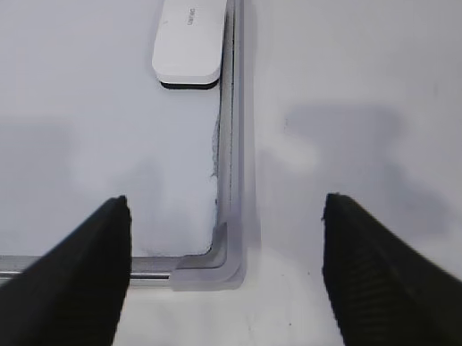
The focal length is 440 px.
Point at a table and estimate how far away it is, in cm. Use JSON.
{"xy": [370, 68], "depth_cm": 42.0}
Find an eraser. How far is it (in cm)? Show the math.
Pixel: (190, 34)
Endpoints: (157, 29), (224, 36)
Size in the image = √((224 − 157)² + (36 − 29)²) = 67 px
Real size ≈ 6.3 cm
Depth = focal length × real size ÷ size in the image = 440 × 6.3 ÷ 67 = 41.4 cm
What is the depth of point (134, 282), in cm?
29.7
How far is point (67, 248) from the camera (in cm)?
8.9
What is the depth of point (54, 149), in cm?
36.8
